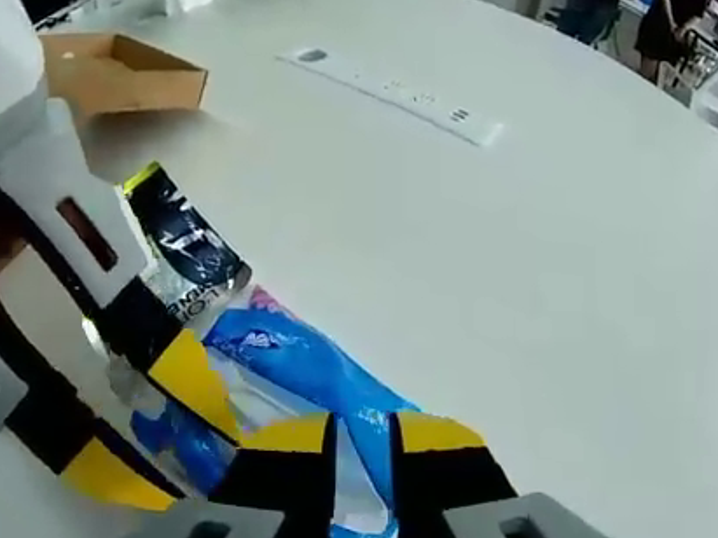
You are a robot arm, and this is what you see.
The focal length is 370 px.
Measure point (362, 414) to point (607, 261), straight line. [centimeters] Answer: 23.9 cm.
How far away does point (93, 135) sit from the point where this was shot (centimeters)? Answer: 31.7 cm.
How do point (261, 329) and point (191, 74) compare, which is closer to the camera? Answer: Point (261, 329).
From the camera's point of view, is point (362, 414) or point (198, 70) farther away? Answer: Point (198, 70).
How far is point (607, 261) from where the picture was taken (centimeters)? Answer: 25.0 cm.
